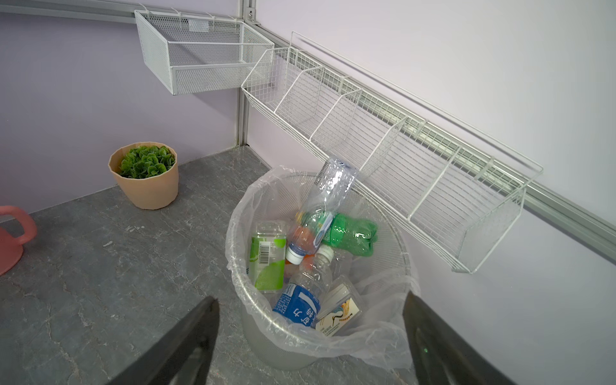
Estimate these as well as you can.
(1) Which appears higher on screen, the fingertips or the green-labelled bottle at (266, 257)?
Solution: the green-labelled bottle at (266, 257)
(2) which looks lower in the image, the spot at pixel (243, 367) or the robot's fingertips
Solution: the spot at pixel (243, 367)
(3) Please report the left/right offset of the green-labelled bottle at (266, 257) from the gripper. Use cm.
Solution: 6.4 left
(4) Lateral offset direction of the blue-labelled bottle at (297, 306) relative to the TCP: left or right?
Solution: left
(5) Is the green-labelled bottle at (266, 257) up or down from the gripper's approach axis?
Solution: down
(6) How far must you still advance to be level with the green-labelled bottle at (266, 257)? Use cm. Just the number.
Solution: 18.6
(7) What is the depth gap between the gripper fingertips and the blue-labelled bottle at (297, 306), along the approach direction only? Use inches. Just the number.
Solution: 5.8
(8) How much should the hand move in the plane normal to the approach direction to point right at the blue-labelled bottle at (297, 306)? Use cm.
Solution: 1.8 left, 20.4 down
